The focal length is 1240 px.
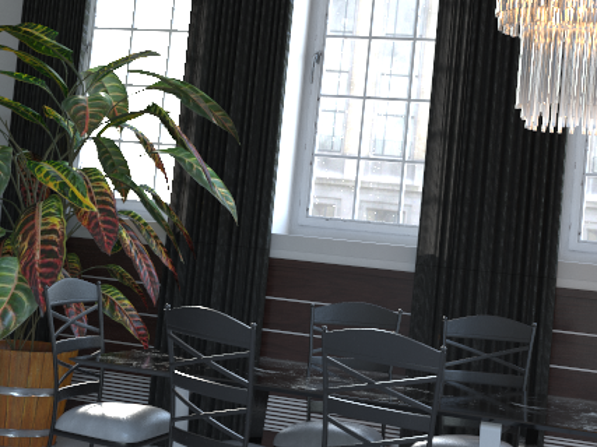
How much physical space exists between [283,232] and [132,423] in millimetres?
2385

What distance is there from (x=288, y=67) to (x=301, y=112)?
1.07 ft

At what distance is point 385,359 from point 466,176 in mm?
2633

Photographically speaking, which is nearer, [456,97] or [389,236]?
[456,97]

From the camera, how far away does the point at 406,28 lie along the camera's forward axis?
6.92 metres

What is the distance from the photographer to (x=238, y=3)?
6809 mm

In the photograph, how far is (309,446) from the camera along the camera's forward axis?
16.2 ft

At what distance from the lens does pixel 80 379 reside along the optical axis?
716 centimetres

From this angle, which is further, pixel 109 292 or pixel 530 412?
pixel 109 292

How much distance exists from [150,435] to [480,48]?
106 inches

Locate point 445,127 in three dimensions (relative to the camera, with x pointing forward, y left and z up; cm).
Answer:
(638, -76, 50)

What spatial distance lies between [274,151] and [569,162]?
1.58 meters

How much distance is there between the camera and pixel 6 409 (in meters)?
6.19

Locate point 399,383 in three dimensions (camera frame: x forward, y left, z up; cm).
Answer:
(382, -31, -49)

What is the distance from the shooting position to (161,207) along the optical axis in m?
6.65

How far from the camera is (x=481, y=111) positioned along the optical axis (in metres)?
6.31

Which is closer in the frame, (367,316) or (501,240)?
(367,316)

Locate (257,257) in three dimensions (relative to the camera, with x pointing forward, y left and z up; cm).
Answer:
(670, 22, -18)

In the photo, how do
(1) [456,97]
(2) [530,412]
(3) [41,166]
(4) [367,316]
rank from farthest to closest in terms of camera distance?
(1) [456,97] > (3) [41,166] > (4) [367,316] > (2) [530,412]

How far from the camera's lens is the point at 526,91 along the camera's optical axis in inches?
172

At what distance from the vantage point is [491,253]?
6.25 m

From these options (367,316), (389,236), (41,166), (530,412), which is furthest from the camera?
(389,236)

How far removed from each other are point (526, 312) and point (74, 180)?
230 cm
